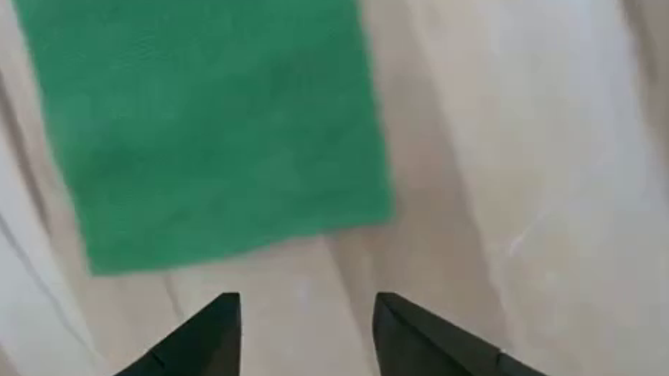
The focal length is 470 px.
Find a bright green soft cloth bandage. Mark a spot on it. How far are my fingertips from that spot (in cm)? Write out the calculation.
Where the fingertips would meet: at (311, 318), depth ≈ 10.9 cm
Bright green soft cloth bandage: at (204, 73), depth ≈ 13.9 cm
Ahead = object depth − fingertip depth = 13.9 − 10.9 = 3.0 cm
Right of the fingertips ≈ -2.9 cm
Down from the fingertips ≈ -6.8 cm
Distance = √(ahead² + right² + down²) = √(3.0² + (-2.9)² + (-6.8)²) = 8.0 cm
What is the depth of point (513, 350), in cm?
14.5
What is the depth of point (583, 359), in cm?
14.3
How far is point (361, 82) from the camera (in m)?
0.14
